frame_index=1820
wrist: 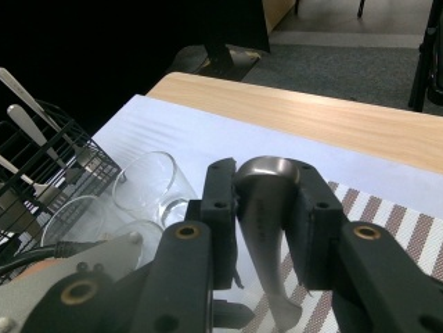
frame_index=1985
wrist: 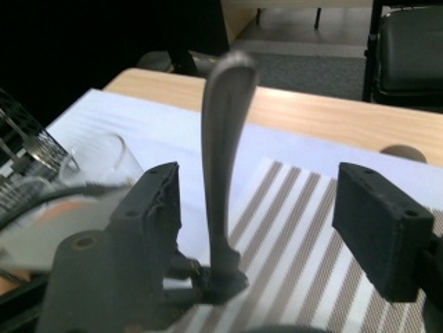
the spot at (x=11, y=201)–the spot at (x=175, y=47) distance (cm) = 144.3
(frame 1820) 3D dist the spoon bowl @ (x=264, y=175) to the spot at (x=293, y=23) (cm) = 194.0
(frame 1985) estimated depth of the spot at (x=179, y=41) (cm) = 154.8
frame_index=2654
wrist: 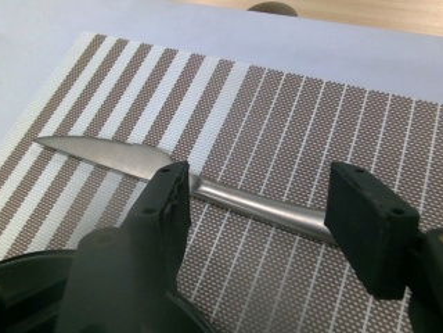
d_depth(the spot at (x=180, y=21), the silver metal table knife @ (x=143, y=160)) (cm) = 4.8
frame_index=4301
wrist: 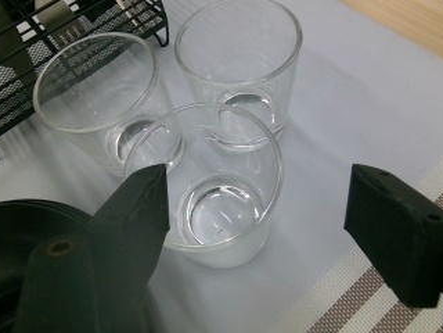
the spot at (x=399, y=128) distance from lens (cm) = 22.4
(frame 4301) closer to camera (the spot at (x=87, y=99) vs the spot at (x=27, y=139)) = spot at (x=87, y=99)
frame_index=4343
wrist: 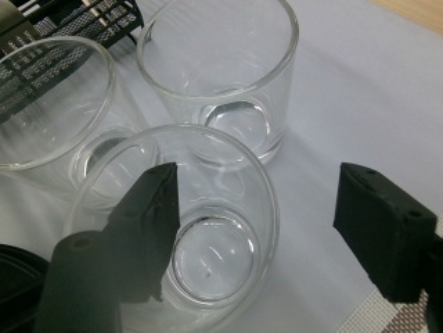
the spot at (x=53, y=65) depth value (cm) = 16.3
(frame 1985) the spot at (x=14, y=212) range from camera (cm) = 17.1
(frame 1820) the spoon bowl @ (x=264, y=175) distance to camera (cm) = 9.2
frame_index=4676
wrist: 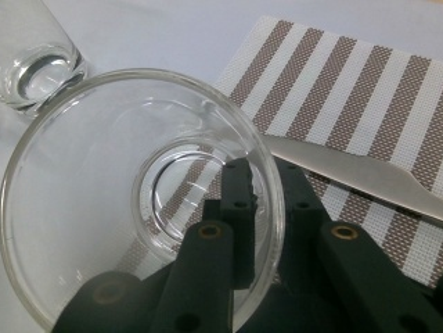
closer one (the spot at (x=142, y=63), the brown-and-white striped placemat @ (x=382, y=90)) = brown-and-white striped placemat @ (x=382, y=90)
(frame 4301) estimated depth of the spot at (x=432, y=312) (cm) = 16.9
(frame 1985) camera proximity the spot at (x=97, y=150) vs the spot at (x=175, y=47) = spot at (x=97, y=150)
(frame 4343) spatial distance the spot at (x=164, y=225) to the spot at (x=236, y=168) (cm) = 11.3
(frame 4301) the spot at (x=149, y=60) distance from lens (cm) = 18.3
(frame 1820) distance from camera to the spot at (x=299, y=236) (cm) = 8.8
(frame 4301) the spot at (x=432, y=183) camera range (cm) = 20.1
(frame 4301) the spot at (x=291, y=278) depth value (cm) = 18.8
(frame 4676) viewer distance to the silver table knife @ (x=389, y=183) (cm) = 14.9
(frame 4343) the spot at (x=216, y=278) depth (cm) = 16.9
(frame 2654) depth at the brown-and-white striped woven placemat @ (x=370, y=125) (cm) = 16.5
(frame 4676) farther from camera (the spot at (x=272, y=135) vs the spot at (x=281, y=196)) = spot at (x=272, y=135)
